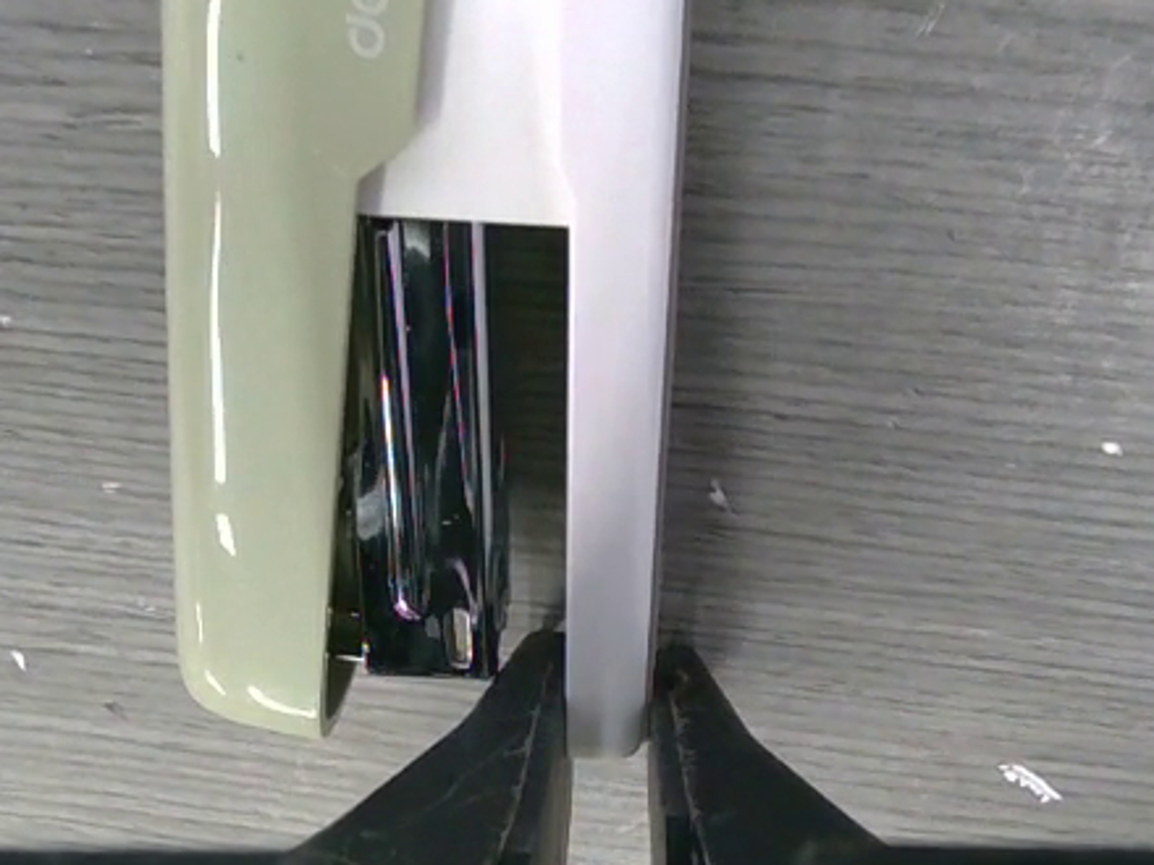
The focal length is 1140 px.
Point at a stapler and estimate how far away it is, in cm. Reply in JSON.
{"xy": [420, 53], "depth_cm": 8.8}
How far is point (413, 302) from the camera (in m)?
0.105
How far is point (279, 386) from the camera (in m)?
0.101
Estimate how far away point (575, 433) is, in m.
0.104
